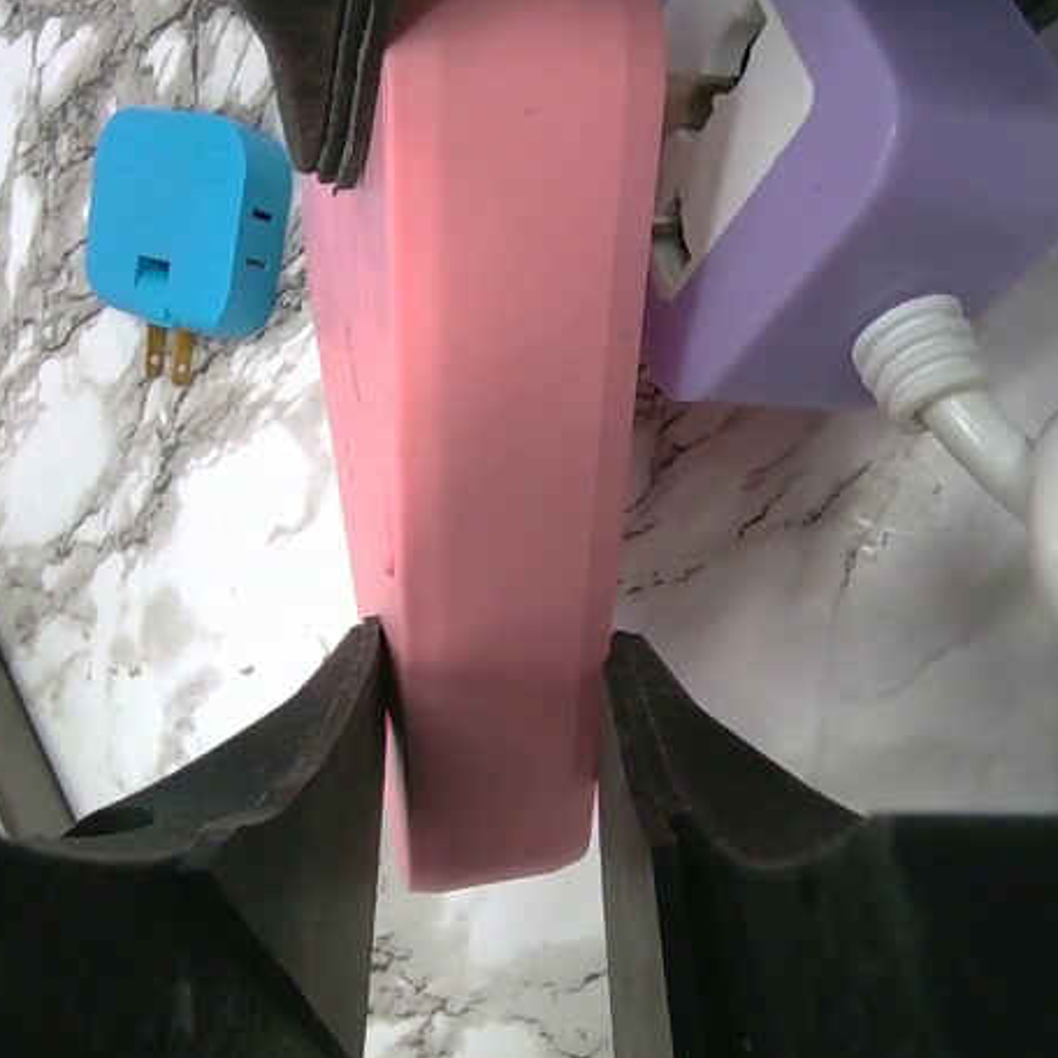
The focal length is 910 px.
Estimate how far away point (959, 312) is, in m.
0.10
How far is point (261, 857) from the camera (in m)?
0.07
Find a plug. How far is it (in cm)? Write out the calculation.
Pixel: (189, 193)
Opposite edges: (174, 329), (201, 115)
Span in pixels = √((201 - 174)² + (329 - 115)²) = 216 px
Real span ≈ 5.6 cm
Depth = focal length × real span / span in pixels = 910 × 5.6 / 216 = 23.6 cm
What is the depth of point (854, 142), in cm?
8.9
